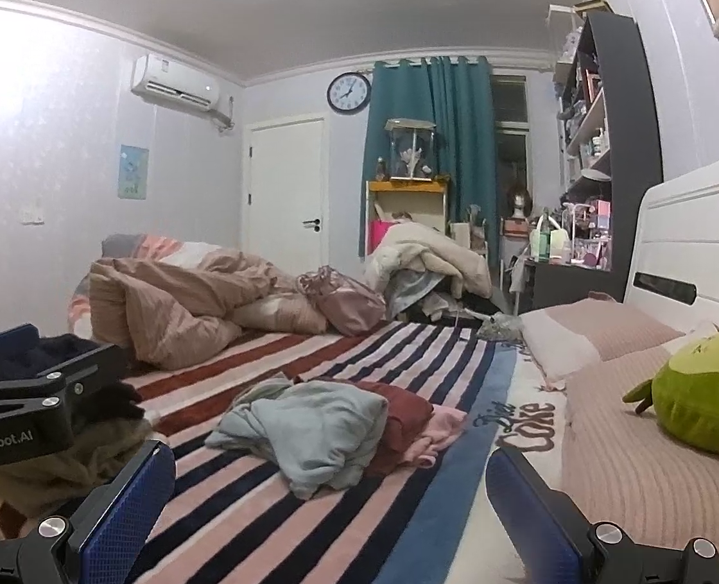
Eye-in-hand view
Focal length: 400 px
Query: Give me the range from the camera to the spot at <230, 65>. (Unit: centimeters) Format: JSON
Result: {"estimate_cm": 326.8}
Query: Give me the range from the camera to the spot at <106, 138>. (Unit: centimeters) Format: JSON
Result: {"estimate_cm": 228.0}
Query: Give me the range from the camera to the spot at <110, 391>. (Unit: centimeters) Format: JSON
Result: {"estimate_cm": 46.0}
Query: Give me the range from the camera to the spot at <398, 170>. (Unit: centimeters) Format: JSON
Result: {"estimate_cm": 308.0}
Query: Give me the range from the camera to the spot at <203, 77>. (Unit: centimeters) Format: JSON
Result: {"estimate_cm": 293.2}
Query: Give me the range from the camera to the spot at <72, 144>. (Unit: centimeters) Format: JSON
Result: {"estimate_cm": 201.8}
